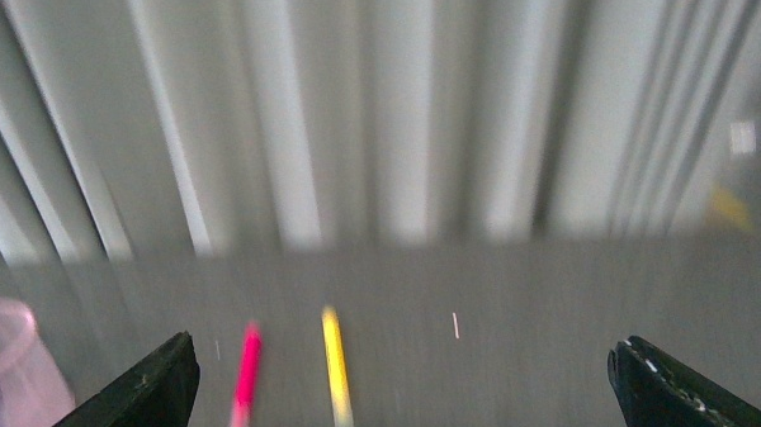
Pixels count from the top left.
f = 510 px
Q: Suppose the planner mirrors the frame horizontally. Which side, left or right, holds the pink cup?
A: right
Q: Looking through the wrist camera, on which side of the gripper would you not find the pink cup: left or right?
A: right
